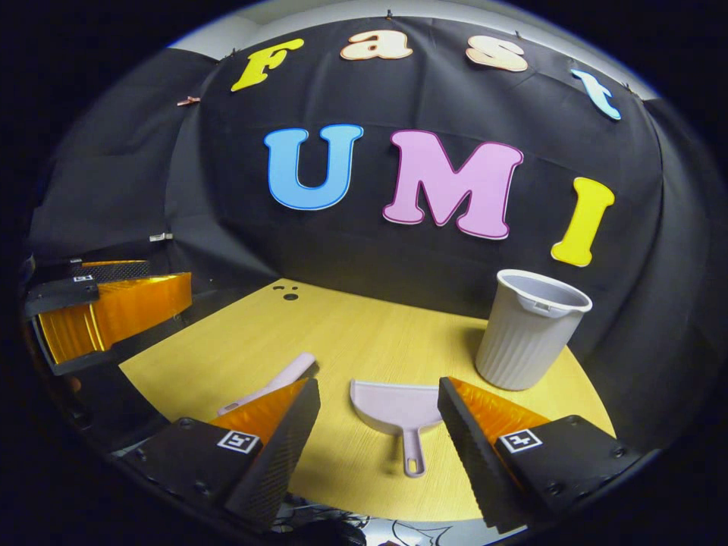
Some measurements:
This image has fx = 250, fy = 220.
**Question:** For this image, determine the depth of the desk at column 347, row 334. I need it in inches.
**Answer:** Roughly 24.3 in from the viewpoint.

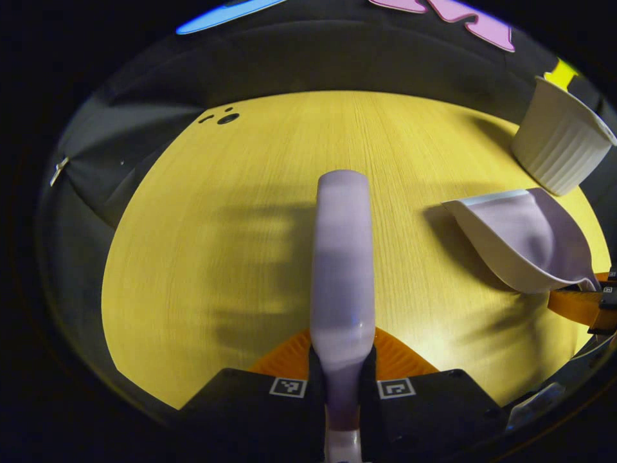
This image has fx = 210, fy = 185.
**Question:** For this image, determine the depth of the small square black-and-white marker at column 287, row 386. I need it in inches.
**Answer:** Roughly 2.4 in from the viewpoint.

